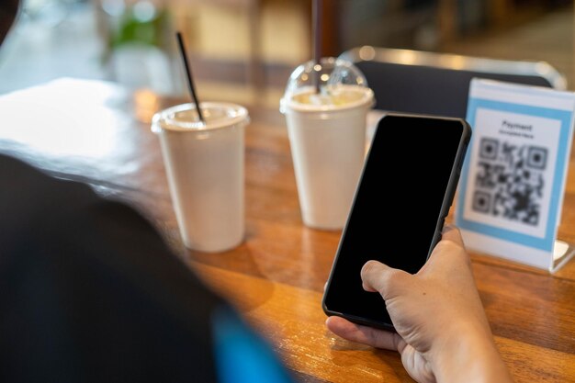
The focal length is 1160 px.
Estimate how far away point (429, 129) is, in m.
0.971
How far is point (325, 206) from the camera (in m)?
1.121
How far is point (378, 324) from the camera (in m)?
0.918
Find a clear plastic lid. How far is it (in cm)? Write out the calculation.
Pixel: (328, 84)
Endpoints: (285, 91), (366, 82)
Apparent span = √((366 − 285)² + (91 − 82)²) = 81 px
True span ≈ 8.0 cm
Distance = focal length × true span / apparent span = 1160 × 8.0 / 81 = 114.6 cm
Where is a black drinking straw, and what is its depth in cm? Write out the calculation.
Pixel: (189, 76)
Endpoints: (177, 32), (204, 123)
Apparent span = √((204 − 177)² + (123 − 32)²) = 95 px
True span ≈ 8.7 cm
Distance = focal length × true span / apparent span = 1160 × 8.7 / 95 = 106.2 cm
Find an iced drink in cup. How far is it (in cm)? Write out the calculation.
Pixel: (326, 137)
Endpoints: (326, 229), (328, 58)
Apparent span = √((328 − 326)² + (229 − 58)²) = 171 px
True span ≈ 16.4 cm
Distance = focal length × true span / apparent span = 1160 × 16.4 / 171 = 111.3 cm
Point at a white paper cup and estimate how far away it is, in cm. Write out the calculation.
Pixel: (205, 172)
Endpoints: (192, 104), (216, 251)
Apparent span = √((216 − 192)² + (251 − 104)²) = 149 px
True span ≈ 13.8 cm
Distance = focal length × true span / apparent span = 1160 × 13.8 / 149 = 107.4 cm
